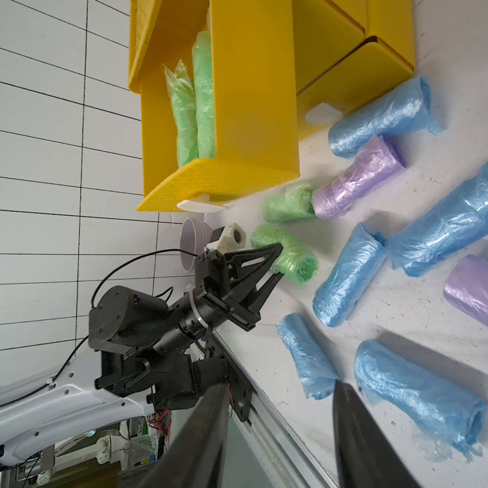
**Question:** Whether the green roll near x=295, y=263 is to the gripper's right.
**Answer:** yes

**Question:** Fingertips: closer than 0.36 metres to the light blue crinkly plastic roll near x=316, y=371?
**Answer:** yes

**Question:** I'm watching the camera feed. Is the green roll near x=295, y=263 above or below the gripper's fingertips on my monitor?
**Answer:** above

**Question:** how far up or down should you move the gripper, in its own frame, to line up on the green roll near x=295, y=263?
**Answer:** down by 0.079 metres

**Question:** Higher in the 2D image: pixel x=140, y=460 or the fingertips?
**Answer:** the fingertips

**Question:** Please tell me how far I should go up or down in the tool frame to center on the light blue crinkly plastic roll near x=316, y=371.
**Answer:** down by 0.175 metres

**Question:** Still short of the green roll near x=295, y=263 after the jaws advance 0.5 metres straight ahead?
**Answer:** no

